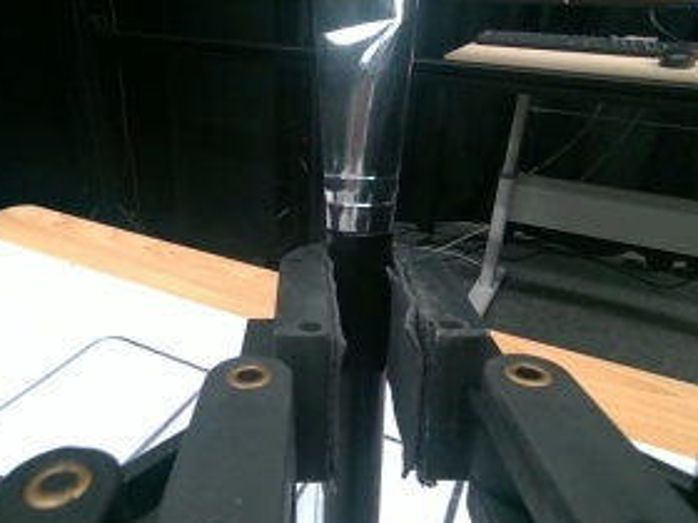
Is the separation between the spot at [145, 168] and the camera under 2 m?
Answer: yes
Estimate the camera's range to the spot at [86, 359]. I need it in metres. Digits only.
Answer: 0.18
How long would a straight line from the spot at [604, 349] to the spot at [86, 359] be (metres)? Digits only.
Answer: 1.68
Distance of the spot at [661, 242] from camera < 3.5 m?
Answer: yes
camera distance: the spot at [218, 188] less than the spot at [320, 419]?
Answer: no
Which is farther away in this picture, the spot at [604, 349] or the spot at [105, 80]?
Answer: spot at [604, 349]
